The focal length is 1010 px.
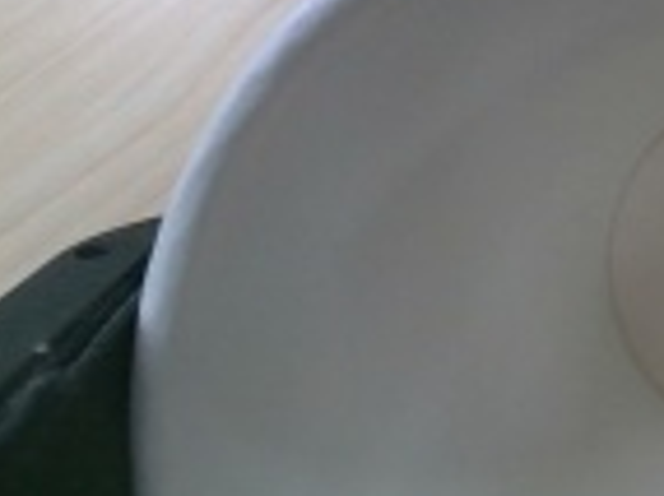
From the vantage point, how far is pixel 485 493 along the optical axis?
9.7 cm

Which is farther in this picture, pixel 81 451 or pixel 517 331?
pixel 517 331

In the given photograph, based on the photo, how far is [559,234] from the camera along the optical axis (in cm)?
10.4

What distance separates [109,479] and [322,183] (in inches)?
1.02

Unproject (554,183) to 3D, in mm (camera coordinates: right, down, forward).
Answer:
(22, -6, 98)

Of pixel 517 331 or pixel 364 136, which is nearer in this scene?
pixel 364 136

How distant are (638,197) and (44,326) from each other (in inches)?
2.54

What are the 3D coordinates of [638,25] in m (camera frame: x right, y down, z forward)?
(0.025, -0.019, 0.080)

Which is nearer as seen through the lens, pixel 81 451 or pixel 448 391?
pixel 81 451

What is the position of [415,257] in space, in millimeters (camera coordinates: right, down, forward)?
(8, 1, 91)

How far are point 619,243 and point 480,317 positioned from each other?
25 mm

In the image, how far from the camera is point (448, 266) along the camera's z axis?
94 millimetres

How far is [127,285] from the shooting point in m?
0.080

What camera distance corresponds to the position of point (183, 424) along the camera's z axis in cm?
8.1

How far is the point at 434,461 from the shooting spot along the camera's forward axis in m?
0.096

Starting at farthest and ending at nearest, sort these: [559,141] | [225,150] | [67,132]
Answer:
[67,132] > [559,141] > [225,150]

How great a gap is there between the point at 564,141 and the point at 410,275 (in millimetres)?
20

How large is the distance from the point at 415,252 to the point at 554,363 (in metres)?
0.027

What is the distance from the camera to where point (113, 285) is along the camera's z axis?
7.9 centimetres

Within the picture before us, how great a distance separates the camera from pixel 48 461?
72mm

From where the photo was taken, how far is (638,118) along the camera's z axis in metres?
0.097

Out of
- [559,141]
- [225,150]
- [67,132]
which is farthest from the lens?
[67,132]

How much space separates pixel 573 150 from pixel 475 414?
0.090ft
